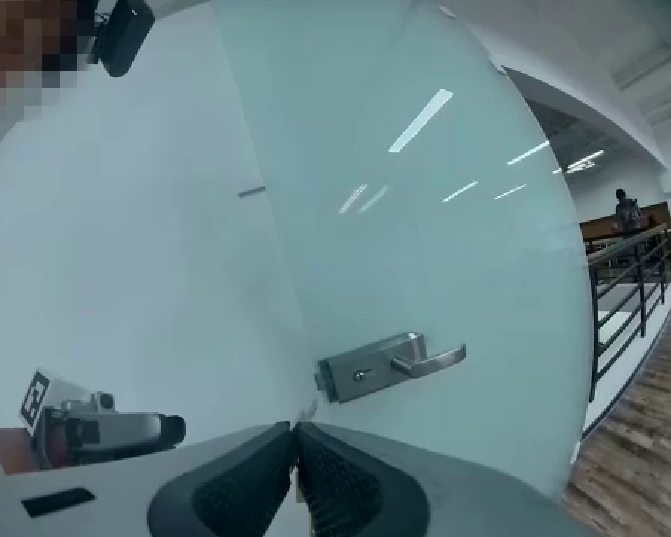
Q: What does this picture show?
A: It shows a wide-angle view from a gripper facing a frosted-looking glass door with a metal handle, with a railing and a person visible off to the right.
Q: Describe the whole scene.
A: A gripper with dark, textured fingers is in front of a pale greenish glass door with a metal lever handle and lock, next to a plain white surface. Bright strips of light are reflected in the glass. On the right there is a wood-look floor, a dark railing and a person in the background.
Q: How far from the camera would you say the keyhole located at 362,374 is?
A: 318 mm
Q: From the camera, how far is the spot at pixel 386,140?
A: 436 mm
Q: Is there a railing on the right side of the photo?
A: Yes, a dark railing runs along the right side.
